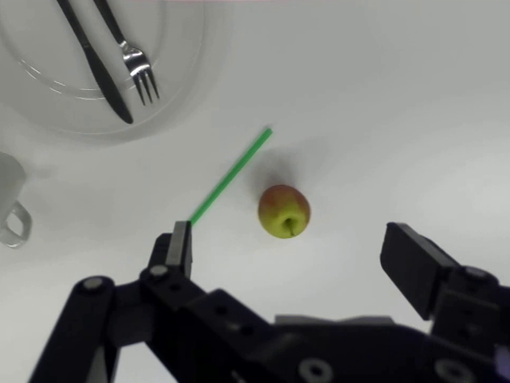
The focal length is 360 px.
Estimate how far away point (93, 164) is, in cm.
46.3
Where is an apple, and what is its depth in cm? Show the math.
Position in the image: (284, 211)
Edges: (284, 184), (284, 238)
Size in the image = 238 - 184 = 54 px
Actual size ≈ 6.7 cm
Distance from the camera = focal length · actual size / size in the image = 360 · 6.7 / 54 = 44.7 cm
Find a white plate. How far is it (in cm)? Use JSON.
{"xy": [13, 33], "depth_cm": 37.9}
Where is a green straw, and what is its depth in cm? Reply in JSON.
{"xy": [268, 132], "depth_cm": 45.7}
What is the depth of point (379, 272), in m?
0.58
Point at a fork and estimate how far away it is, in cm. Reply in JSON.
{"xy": [137, 64], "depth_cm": 39.3}
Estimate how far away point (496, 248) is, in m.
0.57
